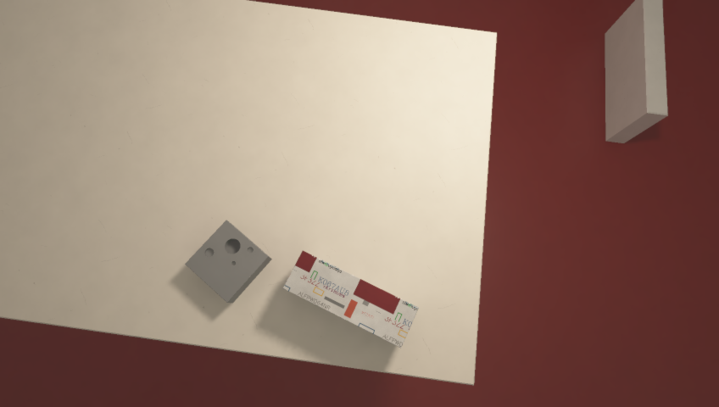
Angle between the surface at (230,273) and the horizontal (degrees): 0°
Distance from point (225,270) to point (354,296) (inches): 9 inches
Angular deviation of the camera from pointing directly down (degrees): 15°
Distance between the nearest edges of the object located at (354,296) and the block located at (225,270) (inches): 2 inches
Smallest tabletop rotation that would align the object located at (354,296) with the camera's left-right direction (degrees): 26°
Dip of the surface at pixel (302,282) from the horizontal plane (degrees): 0°
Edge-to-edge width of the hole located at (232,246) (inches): 1 inch
